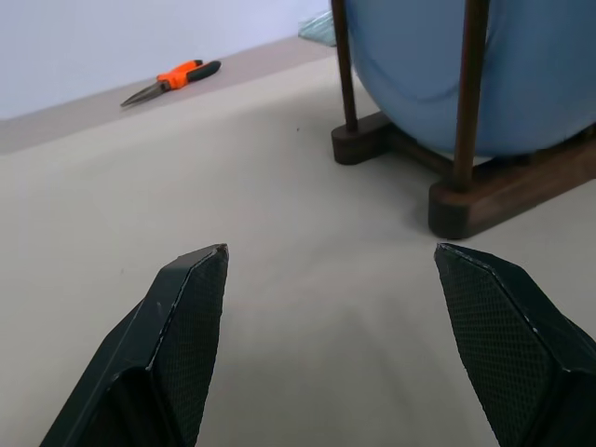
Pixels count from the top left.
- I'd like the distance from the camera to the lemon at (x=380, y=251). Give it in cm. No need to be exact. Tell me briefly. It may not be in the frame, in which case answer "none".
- none
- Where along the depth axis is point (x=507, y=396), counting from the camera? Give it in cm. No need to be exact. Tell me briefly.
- I'd estimate 7 centimetres.
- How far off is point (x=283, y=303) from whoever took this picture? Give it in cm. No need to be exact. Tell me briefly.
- About 15 centimetres from the camera.
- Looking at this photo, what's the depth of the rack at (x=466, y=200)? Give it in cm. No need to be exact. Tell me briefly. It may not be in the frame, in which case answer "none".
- About 16 centimetres from the camera.
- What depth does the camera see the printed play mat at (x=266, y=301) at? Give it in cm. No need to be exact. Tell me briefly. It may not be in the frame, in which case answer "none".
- none
